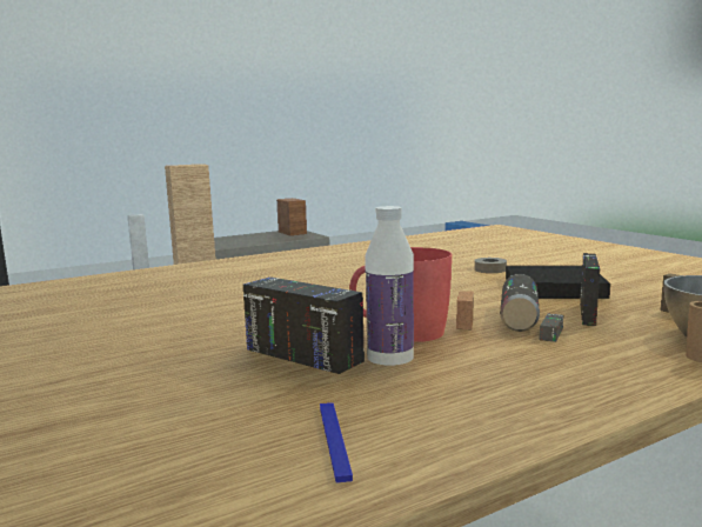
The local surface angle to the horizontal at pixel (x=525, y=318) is 90°.
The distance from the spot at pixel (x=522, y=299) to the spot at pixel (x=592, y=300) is 10.6 cm.
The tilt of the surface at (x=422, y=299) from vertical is 4°.
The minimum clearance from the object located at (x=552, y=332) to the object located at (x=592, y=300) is 3.5 cm.
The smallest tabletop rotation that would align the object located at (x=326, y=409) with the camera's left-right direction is 82°.
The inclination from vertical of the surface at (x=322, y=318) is 0°.
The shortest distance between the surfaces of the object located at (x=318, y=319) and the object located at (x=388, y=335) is 0.8 cm.
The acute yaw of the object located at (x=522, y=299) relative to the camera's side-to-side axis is 76°.
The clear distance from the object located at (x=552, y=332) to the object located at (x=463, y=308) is 9.4 cm.
